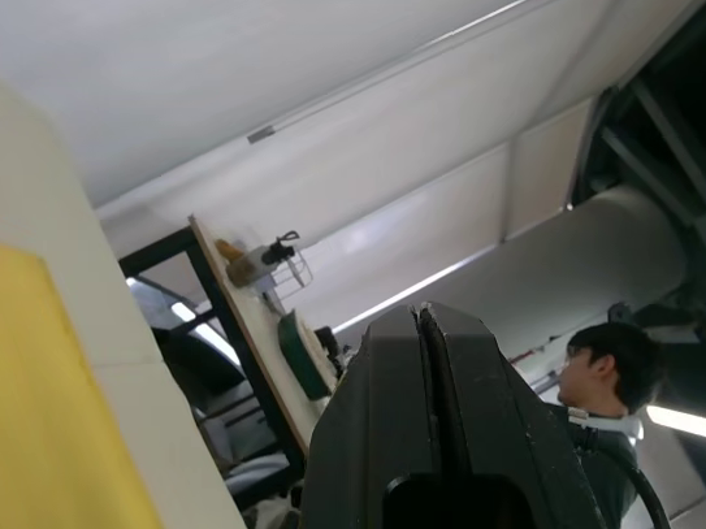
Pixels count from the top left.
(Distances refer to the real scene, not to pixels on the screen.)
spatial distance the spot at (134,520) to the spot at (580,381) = 89.7 cm
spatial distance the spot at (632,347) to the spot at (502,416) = 109.9 cm
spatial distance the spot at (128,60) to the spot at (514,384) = 98.3 cm
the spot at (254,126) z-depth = 128.0 cm
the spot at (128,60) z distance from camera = 88.7 cm
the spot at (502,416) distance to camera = 6.4 cm
